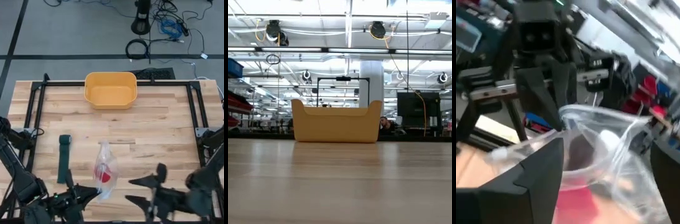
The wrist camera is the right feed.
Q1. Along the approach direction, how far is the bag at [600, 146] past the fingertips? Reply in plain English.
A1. Depth-wise, along the approach, the bag at [600, 146] lies in front of the fingers by 2.5 inches.

